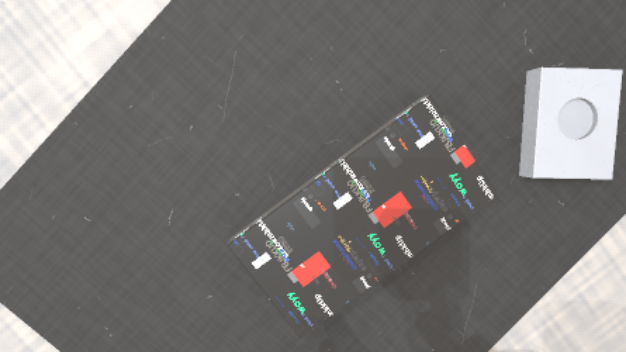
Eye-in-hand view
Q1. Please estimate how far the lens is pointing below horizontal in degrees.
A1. 84°.

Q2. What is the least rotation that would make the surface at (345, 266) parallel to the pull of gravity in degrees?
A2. 90°.

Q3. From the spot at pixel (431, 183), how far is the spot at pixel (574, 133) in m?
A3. 0.088 m.

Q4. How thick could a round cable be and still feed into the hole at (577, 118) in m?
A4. 0.023 m.

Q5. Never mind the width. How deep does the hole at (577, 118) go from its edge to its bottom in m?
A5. 0.004 m.

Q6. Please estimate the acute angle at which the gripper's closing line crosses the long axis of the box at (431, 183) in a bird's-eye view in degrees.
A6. 35°.

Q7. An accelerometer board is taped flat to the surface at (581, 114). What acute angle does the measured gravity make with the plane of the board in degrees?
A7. 90°.

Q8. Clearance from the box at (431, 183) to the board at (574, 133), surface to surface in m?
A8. 0.023 m.

